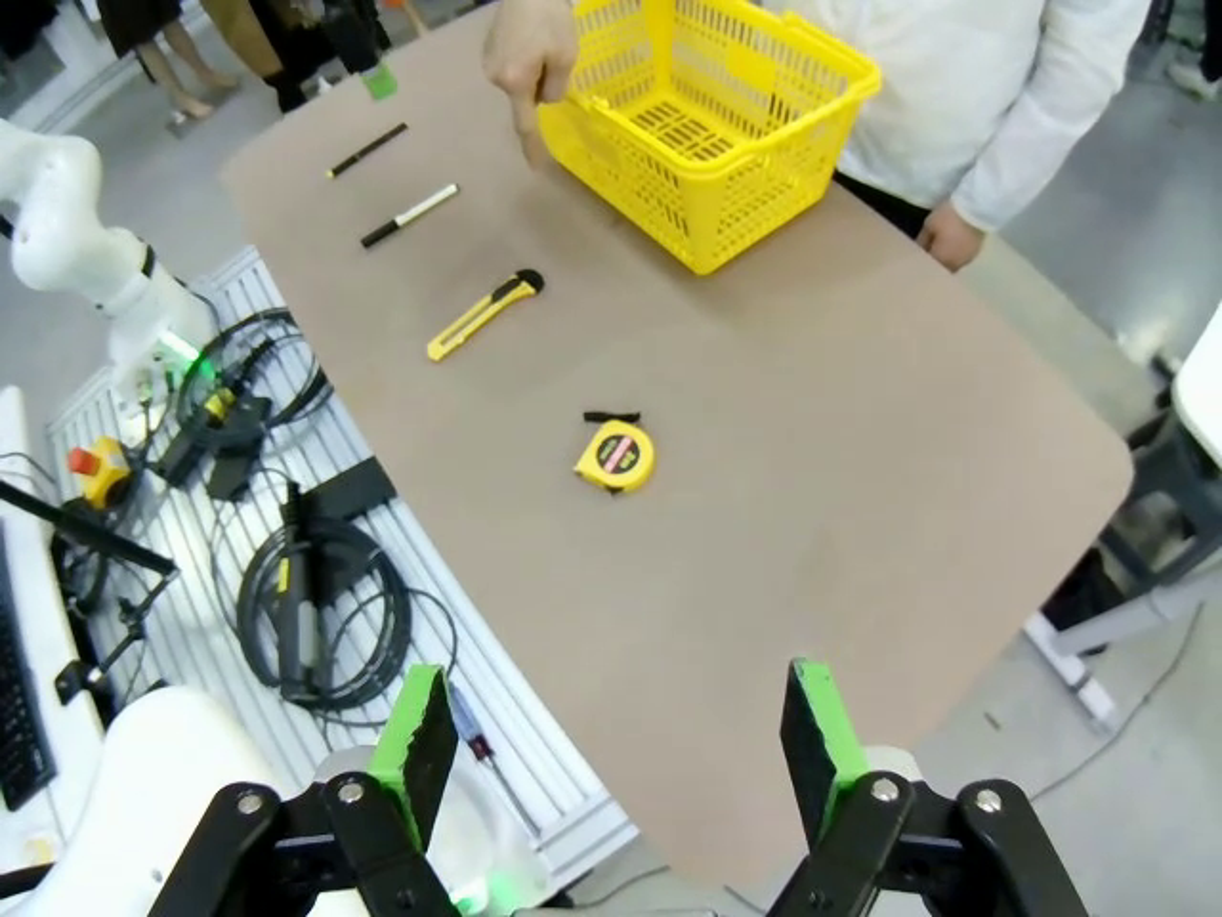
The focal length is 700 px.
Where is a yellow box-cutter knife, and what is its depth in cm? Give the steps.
Position in the image: (524, 285)
Edge pixels: (427, 351), (539, 274)
Apparent span = sqrt((539 - 427)^2 + (351 - 274)^2) = 136 px
Physical span ≈ 14.8 cm
Distance from the camera = focal length * physical span / apparent span = 700 * 14.8 / 136 = 76.2 cm
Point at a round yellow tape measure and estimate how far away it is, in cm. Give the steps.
Position in the image: (617, 459)
Edge pixels: (613, 492), (617, 415)
Apparent span = sqrt((617 - 613)^2 + (492 - 415)^2) = 77 px
Physical span ≈ 7.3 cm
Distance from the camera = focal length * physical span / apparent span = 700 * 7.3 / 77 = 66.4 cm
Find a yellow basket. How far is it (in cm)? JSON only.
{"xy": [707, 115], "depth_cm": 77.7}
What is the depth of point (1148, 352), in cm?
140.8
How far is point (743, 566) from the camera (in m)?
0.58
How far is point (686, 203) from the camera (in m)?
0.58
